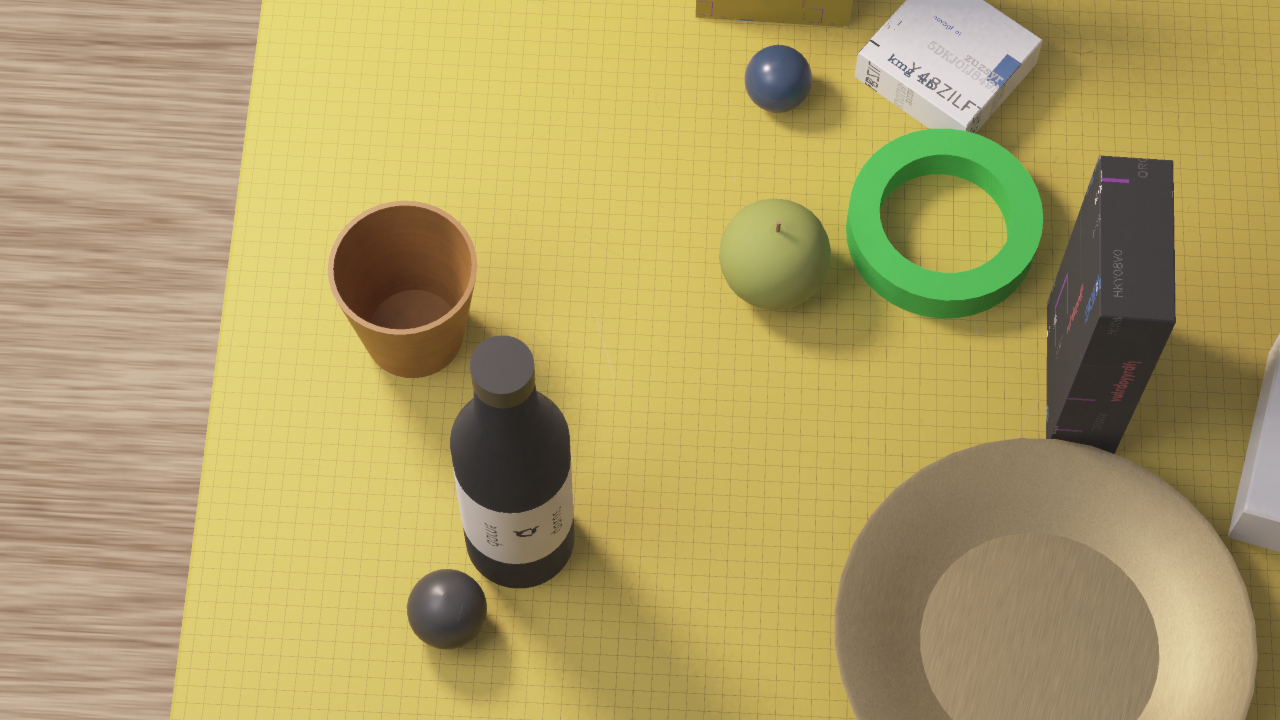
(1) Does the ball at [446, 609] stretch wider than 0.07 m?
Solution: no
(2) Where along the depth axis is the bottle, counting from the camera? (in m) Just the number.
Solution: 1.25
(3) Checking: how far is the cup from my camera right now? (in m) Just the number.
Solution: 1.45
